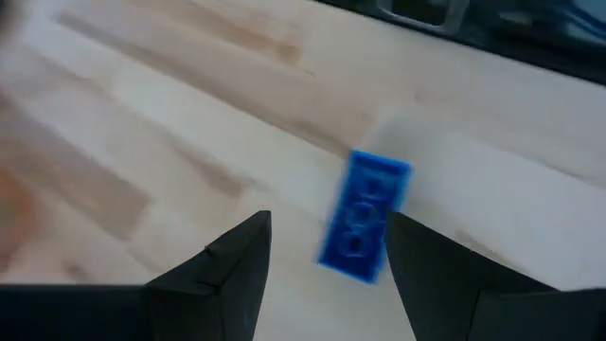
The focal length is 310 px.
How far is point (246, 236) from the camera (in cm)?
8.2
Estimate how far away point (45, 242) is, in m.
0.256
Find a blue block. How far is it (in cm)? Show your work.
Location: (377, 176)
Edges: (346, 274), (382, 157)
Size in the image = sqrt((382 - 346)**2 + (274 - 157)**2) = 122 px
True size ~ 6.4 cm
Depth = focal length * true size / size in the image = 310 * 6.4 / 122 = 16.3 cm
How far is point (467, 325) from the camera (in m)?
0.063
